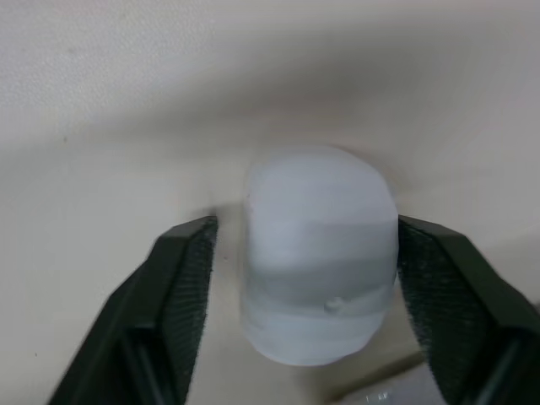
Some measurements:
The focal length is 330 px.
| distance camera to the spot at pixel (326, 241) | 0.080 m. |
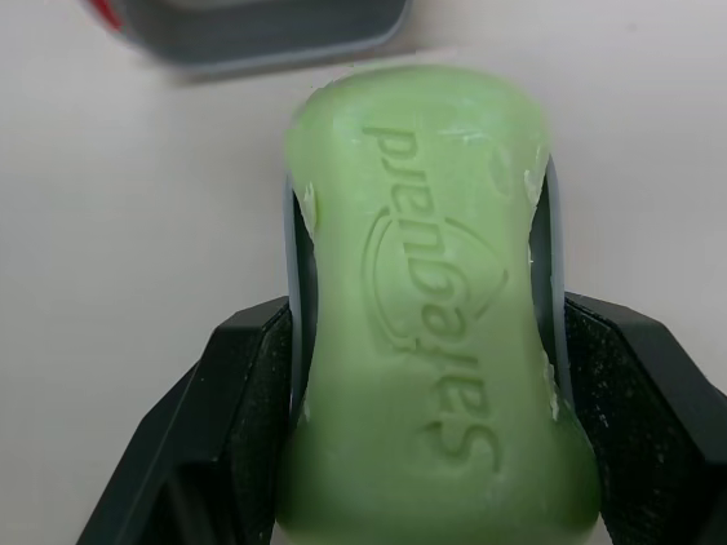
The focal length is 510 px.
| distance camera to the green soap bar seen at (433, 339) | 0.072 m. |
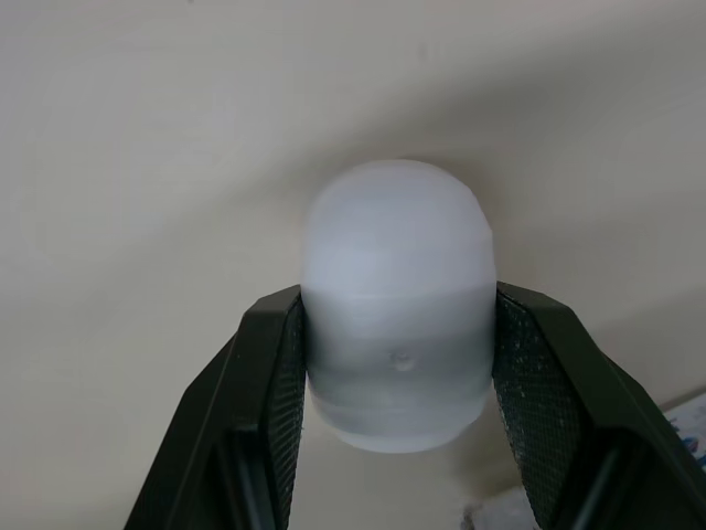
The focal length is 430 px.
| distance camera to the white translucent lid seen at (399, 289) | 0.078 m. |
